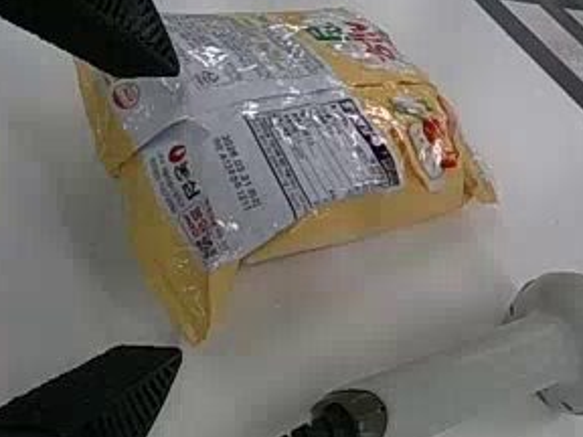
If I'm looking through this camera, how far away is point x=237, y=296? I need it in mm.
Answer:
221 mm.
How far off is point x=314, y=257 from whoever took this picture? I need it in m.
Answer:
0.245 m.
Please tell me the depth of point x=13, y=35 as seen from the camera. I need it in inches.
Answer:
11.0 in.
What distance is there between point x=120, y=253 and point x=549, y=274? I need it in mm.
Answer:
204 mm.
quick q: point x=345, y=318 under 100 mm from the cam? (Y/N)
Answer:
N.
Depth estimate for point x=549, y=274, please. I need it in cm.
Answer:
19.8 cm.
